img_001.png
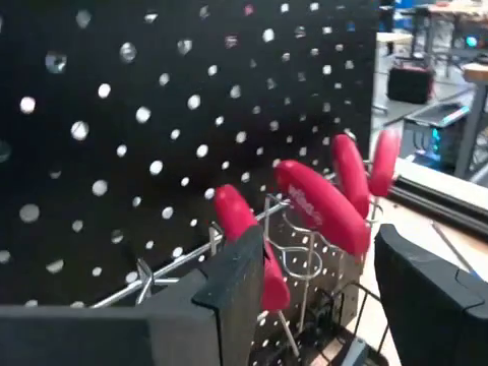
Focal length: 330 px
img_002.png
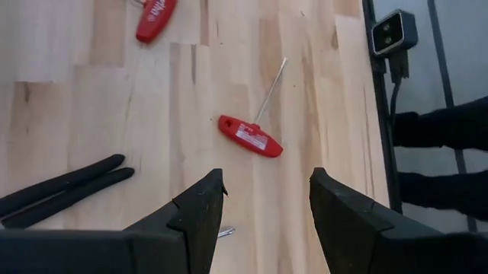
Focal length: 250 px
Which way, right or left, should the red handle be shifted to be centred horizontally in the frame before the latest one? left
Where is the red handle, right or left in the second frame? left
